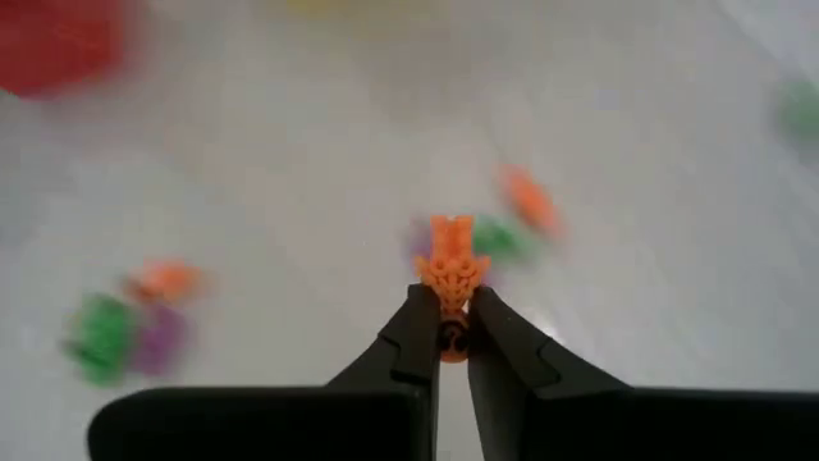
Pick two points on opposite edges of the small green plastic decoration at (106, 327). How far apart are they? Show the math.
Actual span ≈ 4.3 cm
Endpoints: (88, 377), (117, 300)
Apparent span = √((117 - 88)² + (377 - 300)²) = 82 px
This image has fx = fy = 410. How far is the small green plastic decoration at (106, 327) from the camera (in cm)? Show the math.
Distance from the camera = focal length · actual span / apparent span = 410 · 4.3 / 82 = 21.5 cm
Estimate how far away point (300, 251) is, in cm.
24.2
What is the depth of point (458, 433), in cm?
18.2
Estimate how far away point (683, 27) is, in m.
0.300
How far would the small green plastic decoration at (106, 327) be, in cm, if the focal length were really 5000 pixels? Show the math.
Distance from the camera = focal length · actual span / apparent span = 5000 · 4.3 / 82 = 262.2 cm
